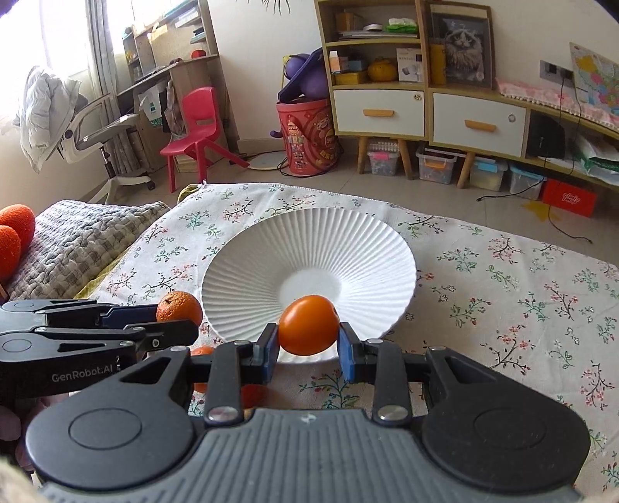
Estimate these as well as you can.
which is deeper the surface at (96, 197) or the surface at (196, 305)
surface at (96, 197)
How far away does the surface at (374, 327) sit from the point where this was shot, in cm? Digits only.
22.2
Compared with the surface at (291, 193), is the surface at (410, 229) closer to the camera?
Yes.
I'm checking: the surface at (90, 337) further than 17 centimetres from the camera?
No.
So how far away from us is the surface at (311, 134) in this picture, in cm? Digits only.
118.9
what's the real distance the surface at (96, 197) to the surface at (410, 229)
[cm] Digits only.
193.5
